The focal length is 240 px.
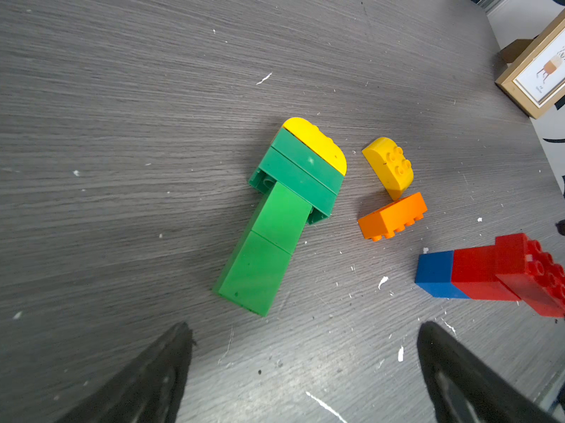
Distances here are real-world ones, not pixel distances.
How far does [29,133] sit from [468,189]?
44.2 centimetres

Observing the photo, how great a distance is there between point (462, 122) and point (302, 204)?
14.40 inches

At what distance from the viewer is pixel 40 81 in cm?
15.4

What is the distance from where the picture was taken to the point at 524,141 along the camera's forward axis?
1.487 feet

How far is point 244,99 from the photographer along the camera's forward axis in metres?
0.208

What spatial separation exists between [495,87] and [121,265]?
2.284 feet

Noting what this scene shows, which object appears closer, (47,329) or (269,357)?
(47,329)

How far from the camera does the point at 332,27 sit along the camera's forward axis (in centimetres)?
28.3

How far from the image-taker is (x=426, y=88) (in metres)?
0.339

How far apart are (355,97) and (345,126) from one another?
4.6 centimetres

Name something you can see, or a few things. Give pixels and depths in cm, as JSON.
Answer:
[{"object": "orange brick", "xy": [391, 215], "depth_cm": 20.0}, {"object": "loose yellow rounded brick", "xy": [390, 166], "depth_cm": 23.4}]

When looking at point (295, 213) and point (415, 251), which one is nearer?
point (295, 213)

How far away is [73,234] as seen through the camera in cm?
14.3

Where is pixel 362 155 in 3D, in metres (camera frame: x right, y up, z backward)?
(0.087, 0.057, -0.248)

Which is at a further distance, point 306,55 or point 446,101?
point 446,101

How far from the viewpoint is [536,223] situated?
38.0 cm

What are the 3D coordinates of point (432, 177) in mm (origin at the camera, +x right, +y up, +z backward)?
(194, 42, -289)

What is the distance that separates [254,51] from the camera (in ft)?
0.740
